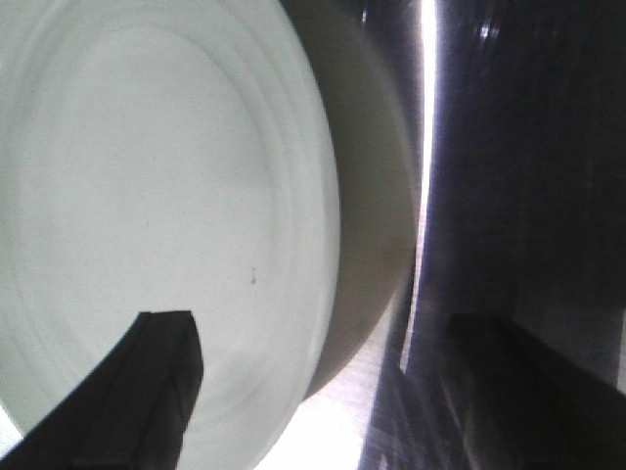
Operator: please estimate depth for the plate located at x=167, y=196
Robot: About 183 mm.
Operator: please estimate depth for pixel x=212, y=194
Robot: About 171 mm.
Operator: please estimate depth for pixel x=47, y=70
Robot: About 218 mm.
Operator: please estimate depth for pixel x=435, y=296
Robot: About 129 mm.
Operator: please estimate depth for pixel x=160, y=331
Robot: About 96 mm.
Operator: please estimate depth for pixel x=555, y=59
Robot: About 110 mm.
